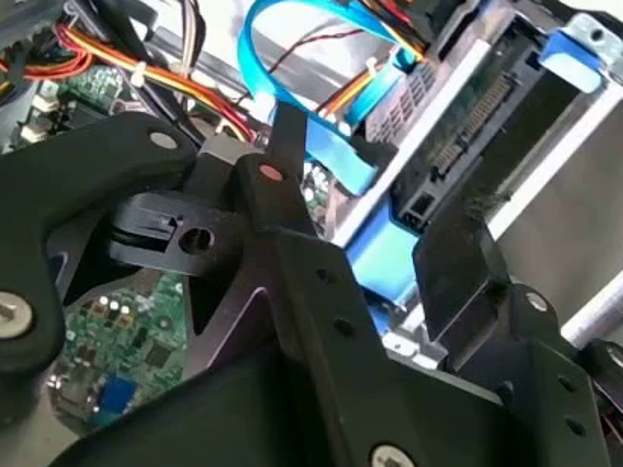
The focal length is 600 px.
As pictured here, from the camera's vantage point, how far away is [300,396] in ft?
0.239

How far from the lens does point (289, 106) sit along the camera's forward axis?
0.487 ft

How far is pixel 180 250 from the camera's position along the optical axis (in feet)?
0.361

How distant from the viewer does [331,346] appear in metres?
0.075

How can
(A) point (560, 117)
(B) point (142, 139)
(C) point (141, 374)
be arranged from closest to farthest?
1. (B) point (142, 139)
2. (A) point (560, 117)
3. (C) point (141, 374)

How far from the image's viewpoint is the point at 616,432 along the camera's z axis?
0.358 ft

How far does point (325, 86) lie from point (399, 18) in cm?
12.9

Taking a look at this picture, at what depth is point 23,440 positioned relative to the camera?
0.064 m

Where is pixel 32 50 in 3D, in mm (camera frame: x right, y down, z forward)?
(-135, -89, 288)

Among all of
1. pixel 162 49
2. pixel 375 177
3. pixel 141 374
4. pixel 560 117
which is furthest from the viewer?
pixel 141 374

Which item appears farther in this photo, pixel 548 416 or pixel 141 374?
pixel 141 374

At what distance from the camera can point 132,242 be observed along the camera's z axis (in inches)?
4.22

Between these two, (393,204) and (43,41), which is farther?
(43,41)

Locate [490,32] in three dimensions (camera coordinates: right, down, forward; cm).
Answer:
(5.3, -6.0, 17.4)

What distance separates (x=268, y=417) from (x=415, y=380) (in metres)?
0.026

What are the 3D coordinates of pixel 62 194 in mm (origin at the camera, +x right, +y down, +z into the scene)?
(-35, -6, 85)

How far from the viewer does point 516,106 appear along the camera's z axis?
0.173 meters

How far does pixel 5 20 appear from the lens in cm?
24.2

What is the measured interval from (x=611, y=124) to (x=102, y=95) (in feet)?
0.841

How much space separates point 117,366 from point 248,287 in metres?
0.371

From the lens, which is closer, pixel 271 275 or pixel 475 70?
pixel 271 275

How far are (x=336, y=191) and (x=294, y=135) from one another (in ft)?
0.356
